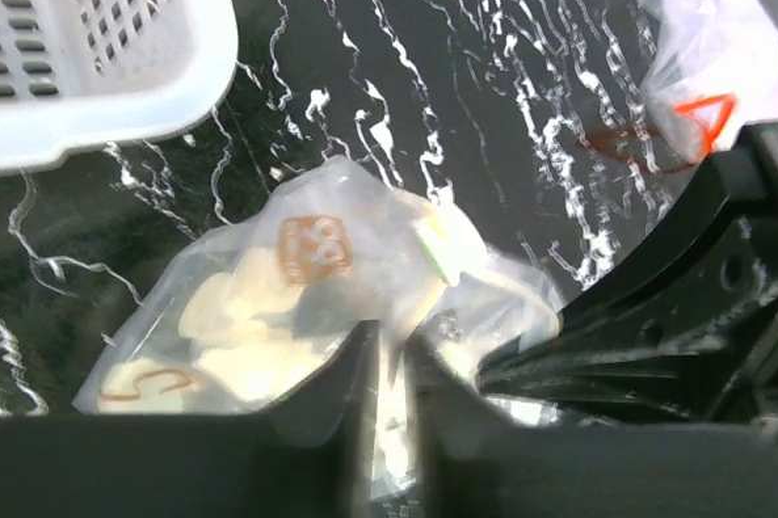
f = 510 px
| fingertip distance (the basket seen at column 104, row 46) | 180 mm |
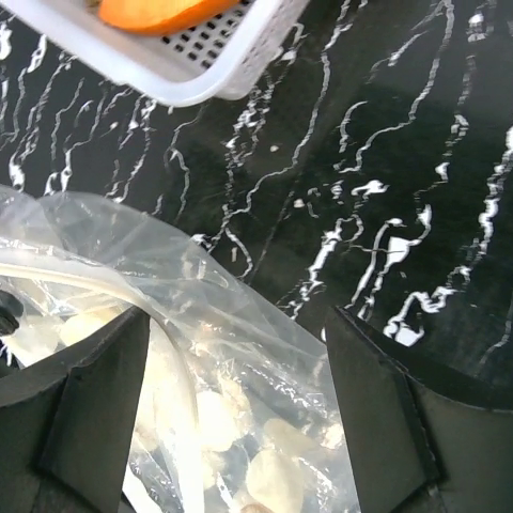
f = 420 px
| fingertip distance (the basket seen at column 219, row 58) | 157 mm |
